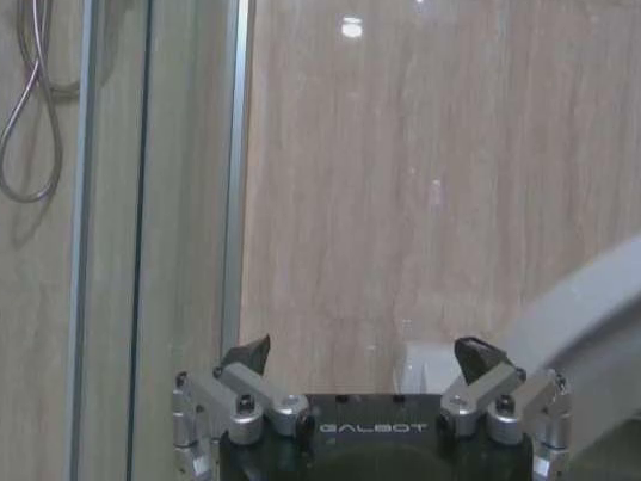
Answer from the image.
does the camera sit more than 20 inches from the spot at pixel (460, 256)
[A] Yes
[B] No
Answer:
A
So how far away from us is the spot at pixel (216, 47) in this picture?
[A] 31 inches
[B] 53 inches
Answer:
A
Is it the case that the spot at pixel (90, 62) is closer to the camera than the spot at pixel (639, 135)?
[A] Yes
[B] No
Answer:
A
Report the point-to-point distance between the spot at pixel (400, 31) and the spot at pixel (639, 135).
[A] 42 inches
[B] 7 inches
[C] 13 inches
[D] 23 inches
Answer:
D
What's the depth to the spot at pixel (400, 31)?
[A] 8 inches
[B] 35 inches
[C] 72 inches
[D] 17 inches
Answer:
B
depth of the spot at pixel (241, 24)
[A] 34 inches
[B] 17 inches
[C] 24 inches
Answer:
A
